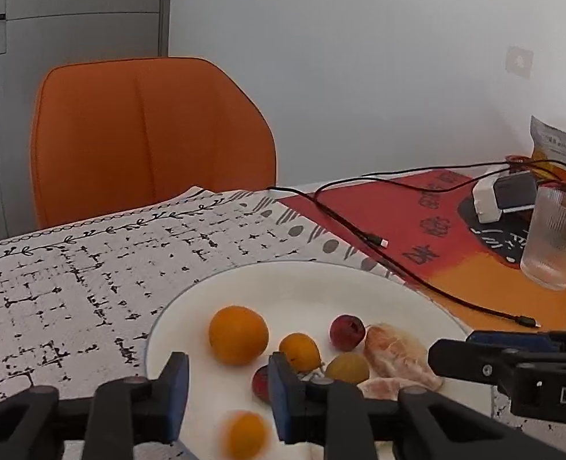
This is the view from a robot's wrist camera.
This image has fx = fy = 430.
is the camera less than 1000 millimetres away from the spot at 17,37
no

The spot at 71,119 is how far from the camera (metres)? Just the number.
0.589

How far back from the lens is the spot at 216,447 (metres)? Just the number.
0.184

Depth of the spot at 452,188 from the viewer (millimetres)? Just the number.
672

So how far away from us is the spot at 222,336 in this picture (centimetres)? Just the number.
25.1

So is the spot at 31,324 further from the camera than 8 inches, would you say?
yes

